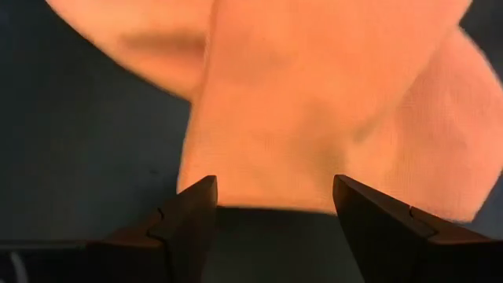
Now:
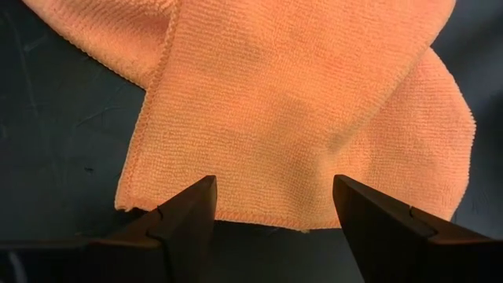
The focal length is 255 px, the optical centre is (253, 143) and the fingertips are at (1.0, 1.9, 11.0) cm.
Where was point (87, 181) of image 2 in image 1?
[152, 181]
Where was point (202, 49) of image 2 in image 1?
[235, 62]
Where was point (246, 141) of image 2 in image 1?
[278, 139]
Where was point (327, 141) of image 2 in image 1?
[352, 132]
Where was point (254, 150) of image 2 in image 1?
[285, 147]
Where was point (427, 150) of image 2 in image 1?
[457, 134]
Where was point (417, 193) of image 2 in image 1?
[448, 177]
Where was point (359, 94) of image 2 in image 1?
[378, 89]
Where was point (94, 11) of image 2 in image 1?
[146, 46]
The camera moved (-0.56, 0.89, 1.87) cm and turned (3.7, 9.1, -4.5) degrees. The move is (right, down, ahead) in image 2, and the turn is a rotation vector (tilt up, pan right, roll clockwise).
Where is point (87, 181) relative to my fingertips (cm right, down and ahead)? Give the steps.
In image 1: (152, 181)
Lens distortion: small, but the shift is too small to rely on once the turn is undone
Depth: about 12.3 cm
Right of the camera = (x - centre x) * depth / focal length = (87 - 253) * 12.3 / 255 = -8.0 cm
Down from the camera = (y - centre y) * depth / focal length = (181 - 143) * 12.3 / 255 = 1.8 cm
From the fingertips = (right, down, depth) - fingertips = (-8.0, 1.8, 12.3) - (1.0, 1.9, 11.0) = (-9.0, -0.1, 1.3) cm
Between the fingers? no
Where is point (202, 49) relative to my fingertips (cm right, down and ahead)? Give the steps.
In image 1: (235, 62)
Lens distortion: small
With the camera's turn undone = (235, 62) rotated by (-3.7, -9.1, 4.5) degrees = (200, 75)
Disparity in y = 75 - 49 = 26 px
Pixels from centre = 75 - 143 = -68 px
Depth = (focal length * move down - pixels from centre * move ahead) / disparity = (255 * 0.89 - (-68) * 1.87) / 26 = (226.95 - (-127.16)) / 26 = 354.11 / 26 = 13.6 cm
Right of the camera = (x - centre x) * depth / focal length = (202 - 253) * 13.6 / 255 = -2.7 cm
Down from the camera = (y - centre y) * depth / focal length = (49 - 143) * 13.6 / 255 = -5.0 cm
From the fingertips = (right, down, depth) - fingertips = (-2.7, -5.0, 13.6) - (1.0, 1.9, 11.0) = (-3.7, -6.9, 2.6) cm
Between the fingers? no
